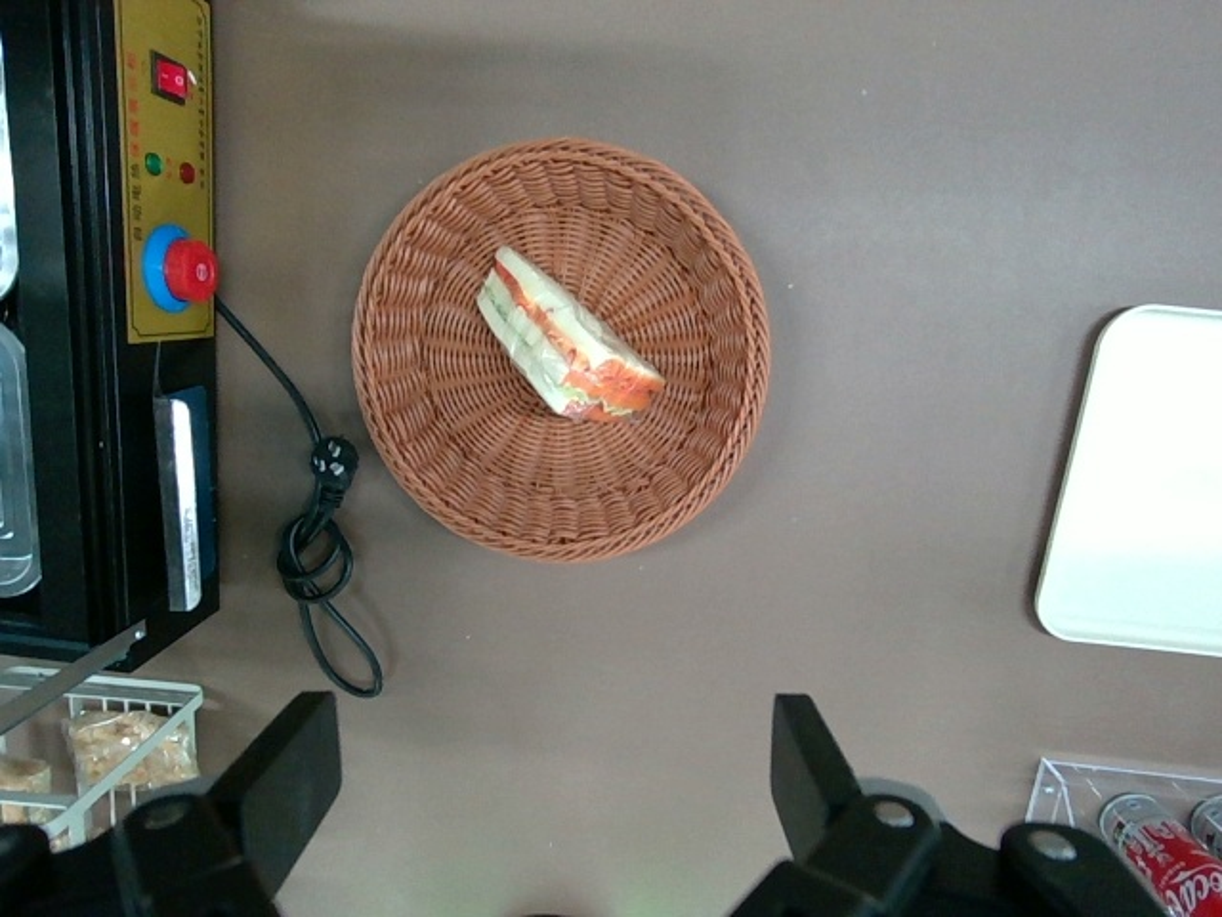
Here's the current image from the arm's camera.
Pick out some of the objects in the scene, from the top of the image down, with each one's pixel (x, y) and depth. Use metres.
1. black toaster oven: [107, 262], 0.442 m
2. wrapped sandwich: [579, 367], 0.445 m
3. round wicker basket: [443, 405], 0.568 m
4. white rectangular tray: [1135, 551], 0.578 m
5. packaged bread: [98, 740], 0.626 m
6. clear plastic bin: [1068, 791], 0.626 m
7. white wire basket: [69, 818], 0.497 m
8. red soda can: [1182, 875], 0.552 m

